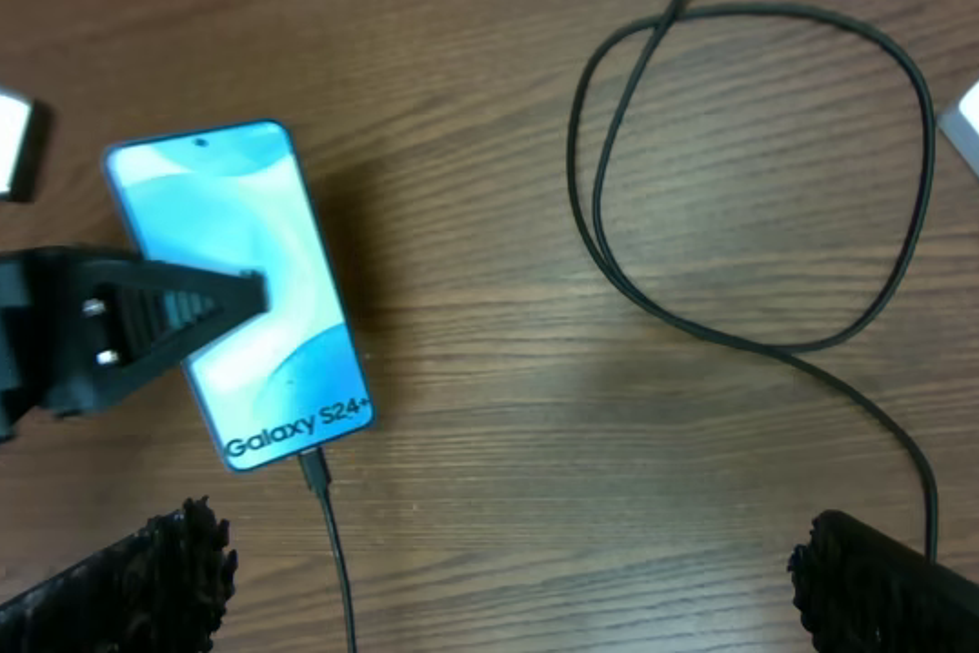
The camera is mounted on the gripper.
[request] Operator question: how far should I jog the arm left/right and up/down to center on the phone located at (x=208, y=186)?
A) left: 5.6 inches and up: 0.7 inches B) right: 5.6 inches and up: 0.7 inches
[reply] A
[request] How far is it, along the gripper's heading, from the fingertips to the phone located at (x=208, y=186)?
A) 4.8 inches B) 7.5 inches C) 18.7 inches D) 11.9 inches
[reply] B
